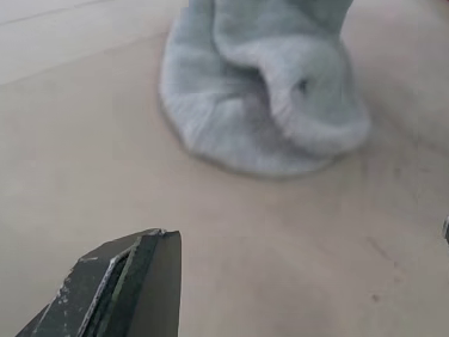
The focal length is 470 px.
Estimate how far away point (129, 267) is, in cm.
7.3
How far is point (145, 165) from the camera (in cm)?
19.0
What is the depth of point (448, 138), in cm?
25.8
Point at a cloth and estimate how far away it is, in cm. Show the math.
Position in the image: (263, 38)
Opposite edges: (166, 50), (345, 54)
Span in the image = sqrt((345 - 166)^2 + (54 - 50)^2) = 179 px
Real span ≈ 8.7 cm
Distance from the camera = focal length * real span / span in the image = 470 * 8.7 / 179 = 22.8 cm
